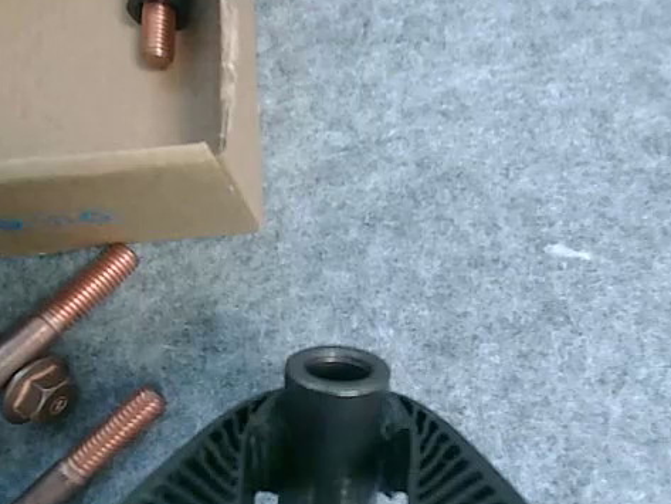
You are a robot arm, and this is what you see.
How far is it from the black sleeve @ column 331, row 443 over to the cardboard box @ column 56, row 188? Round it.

0.09 meters

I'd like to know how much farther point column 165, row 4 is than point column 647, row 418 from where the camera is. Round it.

0.03 meters

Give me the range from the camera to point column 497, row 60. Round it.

0.20 meters

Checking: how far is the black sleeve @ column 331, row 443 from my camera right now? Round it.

0.11 meters

